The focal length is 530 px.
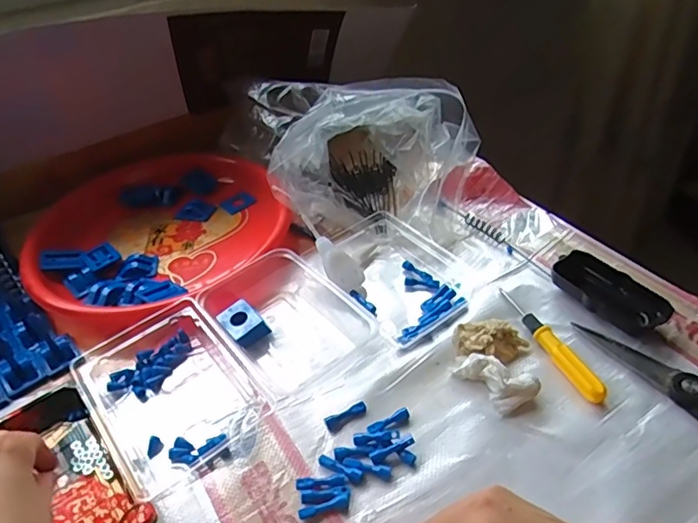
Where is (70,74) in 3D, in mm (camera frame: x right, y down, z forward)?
(-383, -257, 738)

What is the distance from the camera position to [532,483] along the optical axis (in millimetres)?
392

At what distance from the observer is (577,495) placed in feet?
1.249

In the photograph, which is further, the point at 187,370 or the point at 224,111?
the point at 224,111

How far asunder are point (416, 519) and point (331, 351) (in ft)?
0.571

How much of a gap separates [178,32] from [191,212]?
0.784 feet

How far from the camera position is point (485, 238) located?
2.010 ft

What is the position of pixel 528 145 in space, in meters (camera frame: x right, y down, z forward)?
(0.550, -0.355, 1.605)

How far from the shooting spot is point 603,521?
0.364 m

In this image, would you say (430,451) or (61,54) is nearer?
(430,451)

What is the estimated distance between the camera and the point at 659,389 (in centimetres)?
44.0

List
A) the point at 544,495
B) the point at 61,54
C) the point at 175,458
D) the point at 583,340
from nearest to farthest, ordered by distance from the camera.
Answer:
the point at 544,495 < the point at 175,458 < the point at 583,340 < the point at 61,54

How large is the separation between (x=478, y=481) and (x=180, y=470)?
0.769 feet

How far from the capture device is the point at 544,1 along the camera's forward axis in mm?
1303

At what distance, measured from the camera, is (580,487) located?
0.386 m

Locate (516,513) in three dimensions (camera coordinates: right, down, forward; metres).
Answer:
(0.104, 0.155, 0.323)

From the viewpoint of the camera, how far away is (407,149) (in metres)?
0.655

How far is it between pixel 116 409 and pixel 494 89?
143.7 cm

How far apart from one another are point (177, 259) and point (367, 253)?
0.733 ft

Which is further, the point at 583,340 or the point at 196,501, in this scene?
the point at 583,340

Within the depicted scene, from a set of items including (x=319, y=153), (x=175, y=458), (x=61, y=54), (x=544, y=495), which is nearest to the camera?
(x=544, y=495)

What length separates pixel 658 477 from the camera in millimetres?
385

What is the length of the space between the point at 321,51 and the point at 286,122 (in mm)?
202
